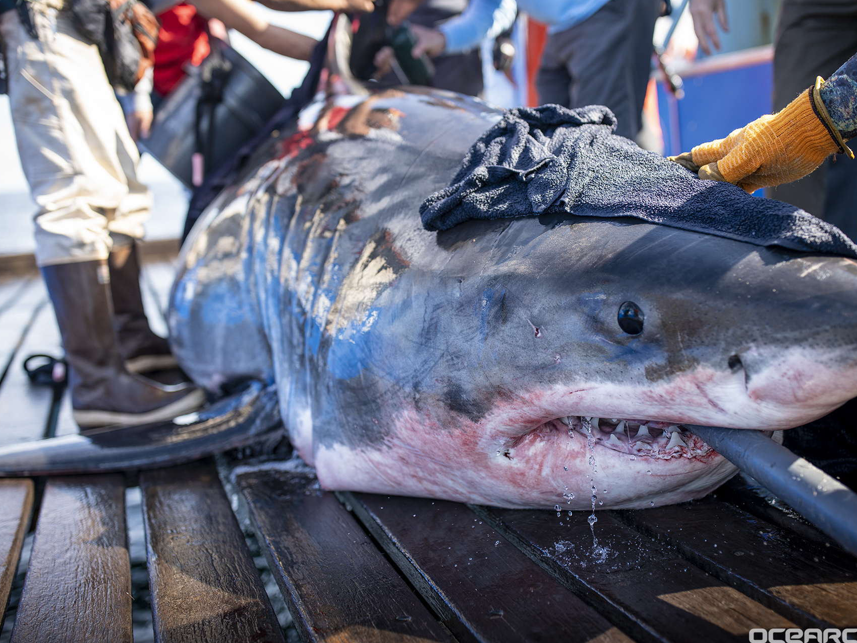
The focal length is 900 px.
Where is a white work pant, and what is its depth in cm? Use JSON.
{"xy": [70, 139], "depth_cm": 180.8}
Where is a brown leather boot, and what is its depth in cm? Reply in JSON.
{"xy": [102, 354], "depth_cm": 186.2}
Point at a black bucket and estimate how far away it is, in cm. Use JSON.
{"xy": [211, 112], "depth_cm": 233.8}
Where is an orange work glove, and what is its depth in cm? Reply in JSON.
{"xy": [770, 146], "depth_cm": 122.9}
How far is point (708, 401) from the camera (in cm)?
101.1
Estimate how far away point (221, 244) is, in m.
1.884
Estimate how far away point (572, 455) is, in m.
1.179
